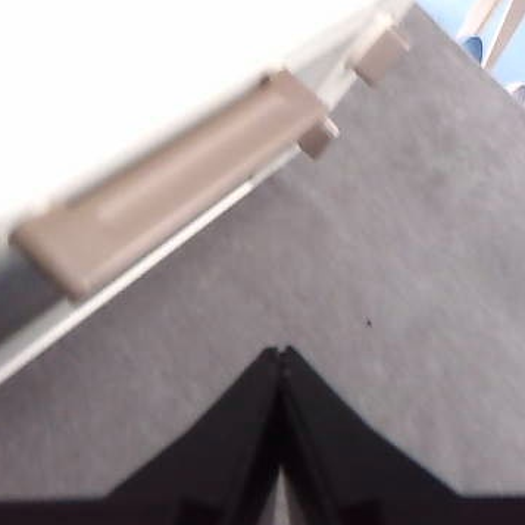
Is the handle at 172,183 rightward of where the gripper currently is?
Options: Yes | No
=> No
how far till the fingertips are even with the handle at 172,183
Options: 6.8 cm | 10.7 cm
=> 10.7 cm
